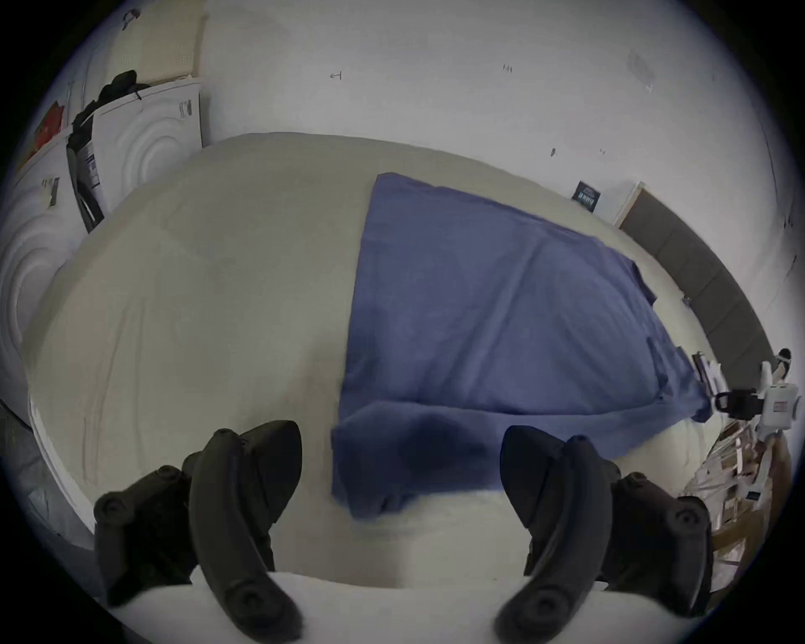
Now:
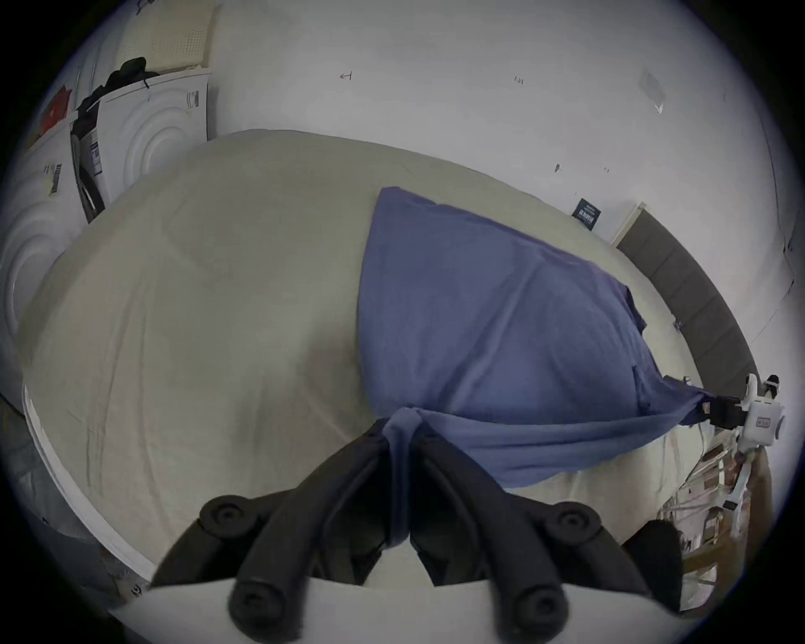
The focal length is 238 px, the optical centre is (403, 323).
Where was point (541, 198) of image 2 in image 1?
[539, 183]
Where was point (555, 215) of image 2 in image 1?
[555, 197]
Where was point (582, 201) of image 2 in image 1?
[581, 184]
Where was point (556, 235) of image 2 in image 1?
[558, 215]
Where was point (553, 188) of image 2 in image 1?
[551, 172]
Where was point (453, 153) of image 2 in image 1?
[448, 143]
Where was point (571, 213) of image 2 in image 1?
[571, 196]
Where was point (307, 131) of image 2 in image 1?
[301, 132]
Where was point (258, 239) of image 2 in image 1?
[255, 225]
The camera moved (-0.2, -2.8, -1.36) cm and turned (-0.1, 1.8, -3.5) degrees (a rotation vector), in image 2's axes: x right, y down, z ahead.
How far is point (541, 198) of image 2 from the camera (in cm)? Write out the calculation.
In image 1: (539, 183)
Lens distortion: too large to triangulate
Depth ≈ 91.6 cm
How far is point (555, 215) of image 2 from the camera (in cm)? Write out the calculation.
In image 1: (555, 197)
Lens distortion: too large to triangulate
Depth ≈ 78.8 cm
